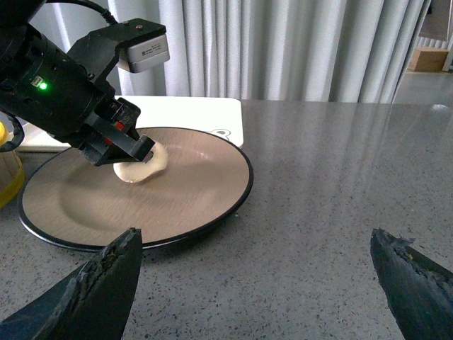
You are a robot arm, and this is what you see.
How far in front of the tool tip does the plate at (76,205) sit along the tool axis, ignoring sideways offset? 5.6 in
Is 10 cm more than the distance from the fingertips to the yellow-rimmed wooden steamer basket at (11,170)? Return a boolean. false
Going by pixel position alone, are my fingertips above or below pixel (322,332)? above
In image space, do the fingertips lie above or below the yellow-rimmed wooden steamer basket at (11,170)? below
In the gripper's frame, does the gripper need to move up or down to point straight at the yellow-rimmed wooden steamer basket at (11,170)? down
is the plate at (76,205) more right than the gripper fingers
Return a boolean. false
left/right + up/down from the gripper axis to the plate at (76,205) 6.1 in left, 3.7 in down
